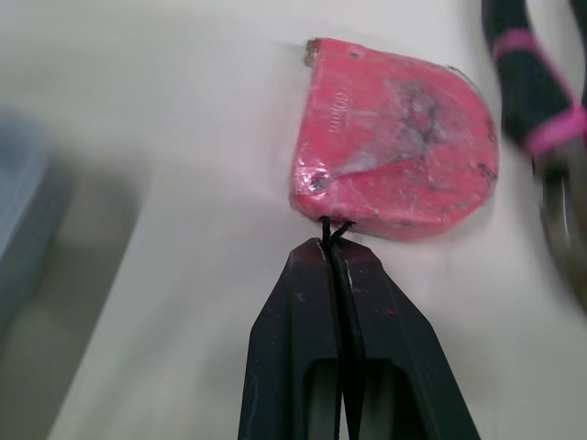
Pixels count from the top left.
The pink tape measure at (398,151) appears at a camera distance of 0.097 m.
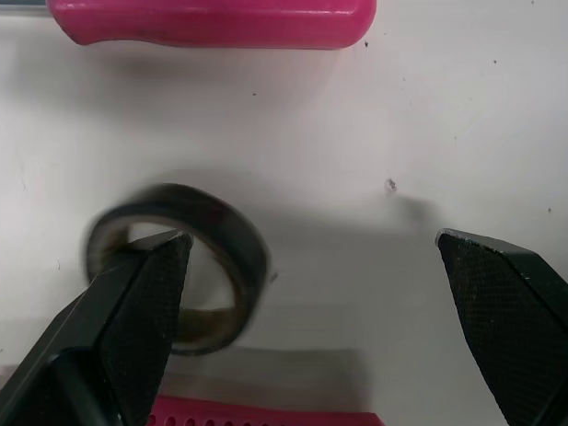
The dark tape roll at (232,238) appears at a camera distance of 0.091 m.
